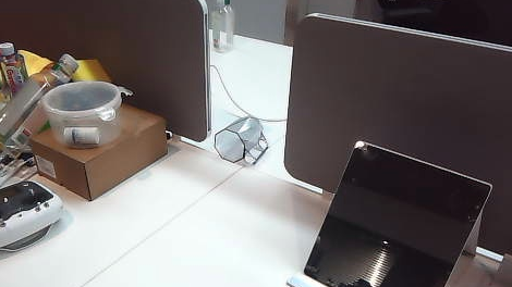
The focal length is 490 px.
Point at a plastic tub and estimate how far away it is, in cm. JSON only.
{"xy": [82, 109], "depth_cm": 100.2}
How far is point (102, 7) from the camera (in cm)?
107.8
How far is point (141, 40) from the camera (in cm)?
105.4
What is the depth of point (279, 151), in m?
1.127
